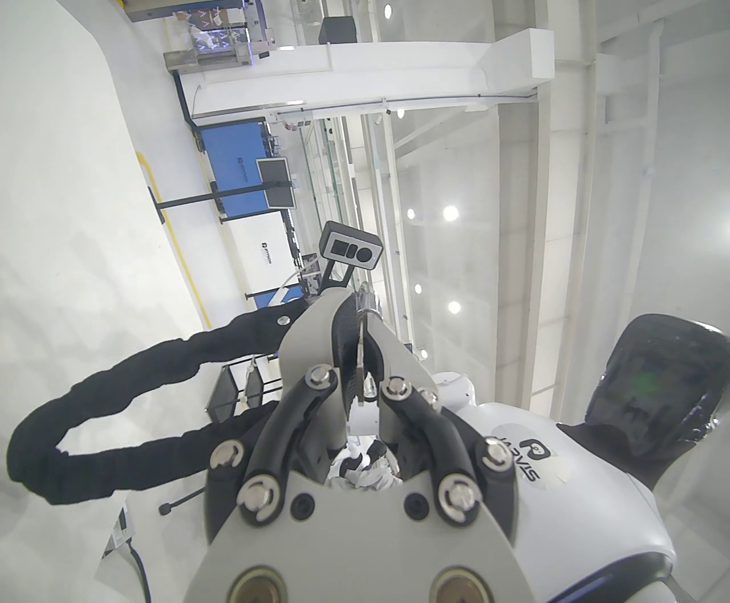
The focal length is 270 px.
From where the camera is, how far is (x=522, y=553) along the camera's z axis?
266 millimetres

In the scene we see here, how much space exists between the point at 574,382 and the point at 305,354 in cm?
591.9

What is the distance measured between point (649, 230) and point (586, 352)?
199.1 centimetres

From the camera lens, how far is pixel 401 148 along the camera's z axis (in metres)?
5.157

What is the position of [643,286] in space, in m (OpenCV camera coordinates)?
(4.028, -0.396, 3.626)

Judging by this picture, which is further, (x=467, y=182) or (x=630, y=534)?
(x=467, y=182)

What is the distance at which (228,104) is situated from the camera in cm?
356.4

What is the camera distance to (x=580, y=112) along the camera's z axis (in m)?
3.477

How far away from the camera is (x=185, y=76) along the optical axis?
334.4 cm

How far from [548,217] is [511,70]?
203.5 cm

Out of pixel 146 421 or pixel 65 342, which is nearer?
pixel 65 342

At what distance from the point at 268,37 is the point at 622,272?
19.561ft

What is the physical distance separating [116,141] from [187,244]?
318.9 centimetres

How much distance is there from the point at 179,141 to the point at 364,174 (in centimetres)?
337.5

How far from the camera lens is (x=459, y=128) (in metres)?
4.313

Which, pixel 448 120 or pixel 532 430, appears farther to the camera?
pixel 448 120

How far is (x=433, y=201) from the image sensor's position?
511.1 cm

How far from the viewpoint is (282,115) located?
3911 mm

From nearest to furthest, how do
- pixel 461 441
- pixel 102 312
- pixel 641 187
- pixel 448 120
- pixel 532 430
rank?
pixel 461 441 → pixel 102 312 → pixel 532 430 → pixel 641 187 → pixel 448 120

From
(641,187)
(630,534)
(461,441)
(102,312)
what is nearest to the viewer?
(461,441)

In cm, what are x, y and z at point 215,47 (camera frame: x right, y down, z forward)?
(-182.6, -335.1, 316.8)

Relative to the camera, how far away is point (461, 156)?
4.427 m

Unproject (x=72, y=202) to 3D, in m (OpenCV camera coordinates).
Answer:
(-0.348, -0.134, 0.302)
